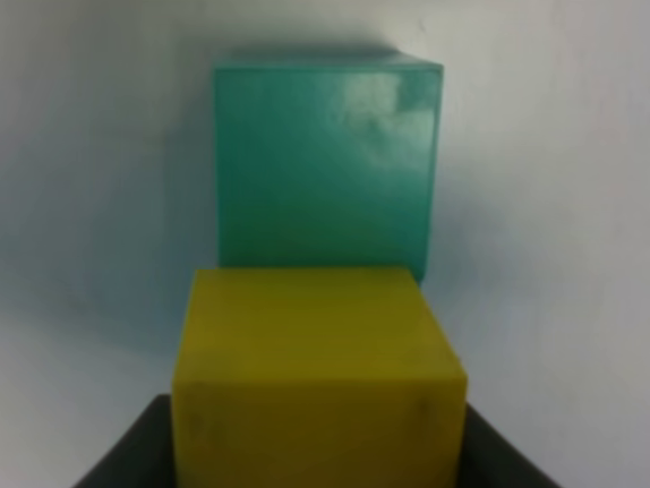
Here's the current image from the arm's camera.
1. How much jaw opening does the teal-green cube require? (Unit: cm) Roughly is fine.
Maybe 4 cm.
